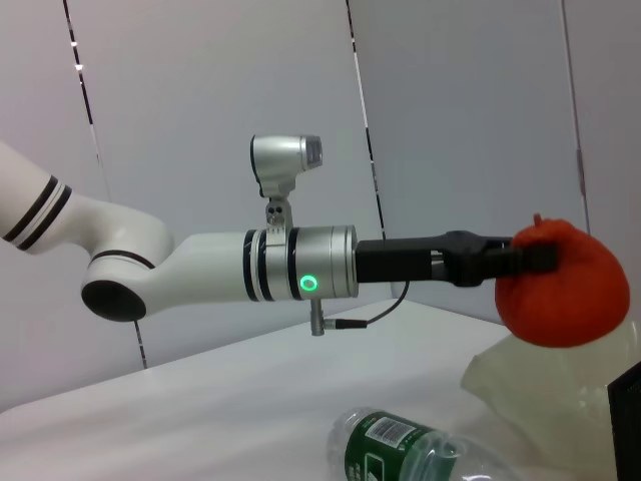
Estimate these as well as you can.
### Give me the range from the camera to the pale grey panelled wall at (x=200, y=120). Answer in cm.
It's 87.6 cm away.

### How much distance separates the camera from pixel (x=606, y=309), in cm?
Its depth is about 42.4 cm.

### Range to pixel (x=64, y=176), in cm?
Maybe 81.8 cm.

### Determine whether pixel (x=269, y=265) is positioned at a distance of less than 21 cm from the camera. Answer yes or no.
No.

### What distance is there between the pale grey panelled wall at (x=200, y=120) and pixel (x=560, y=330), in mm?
Just about 611 mm.

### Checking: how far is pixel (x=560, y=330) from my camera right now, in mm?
It's about 432 mm away.

